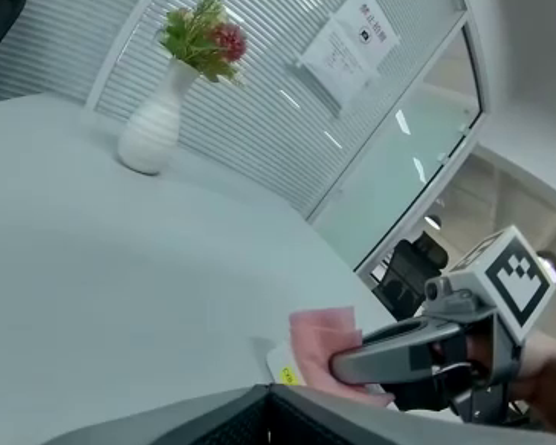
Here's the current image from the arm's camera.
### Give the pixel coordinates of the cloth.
(x=321, y=337)

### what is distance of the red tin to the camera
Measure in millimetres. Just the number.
Not visible

